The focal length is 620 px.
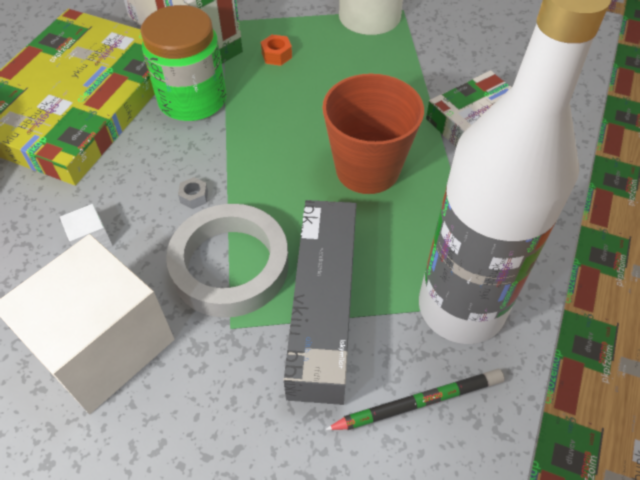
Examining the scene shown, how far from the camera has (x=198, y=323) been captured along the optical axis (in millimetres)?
536

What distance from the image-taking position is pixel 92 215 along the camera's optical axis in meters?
0.56

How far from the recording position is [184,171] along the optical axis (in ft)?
2.08

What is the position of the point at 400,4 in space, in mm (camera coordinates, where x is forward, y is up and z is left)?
(749, 282, -96)

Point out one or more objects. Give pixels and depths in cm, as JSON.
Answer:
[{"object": "cup", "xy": [373, 121], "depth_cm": 62.5}]

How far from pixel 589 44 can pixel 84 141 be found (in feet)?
1.57

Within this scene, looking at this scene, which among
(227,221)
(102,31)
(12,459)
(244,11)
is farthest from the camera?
(244,11)

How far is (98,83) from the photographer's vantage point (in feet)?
2.19

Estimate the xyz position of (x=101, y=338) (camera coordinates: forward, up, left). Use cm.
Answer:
(44.4, -7.0, 15.5)

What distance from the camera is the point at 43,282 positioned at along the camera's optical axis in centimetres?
46.4

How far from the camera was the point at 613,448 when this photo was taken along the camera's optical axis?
133.4 centimetres

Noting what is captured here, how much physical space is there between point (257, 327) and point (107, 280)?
0.436 ft

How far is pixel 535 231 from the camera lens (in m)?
0.40

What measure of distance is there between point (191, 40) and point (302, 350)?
32.1 cm

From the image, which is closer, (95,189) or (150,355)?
(150,355)

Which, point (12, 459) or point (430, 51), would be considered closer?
point (12, 459)

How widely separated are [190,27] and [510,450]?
47.6 centimetres

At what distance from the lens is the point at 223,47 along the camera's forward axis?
2.340ft
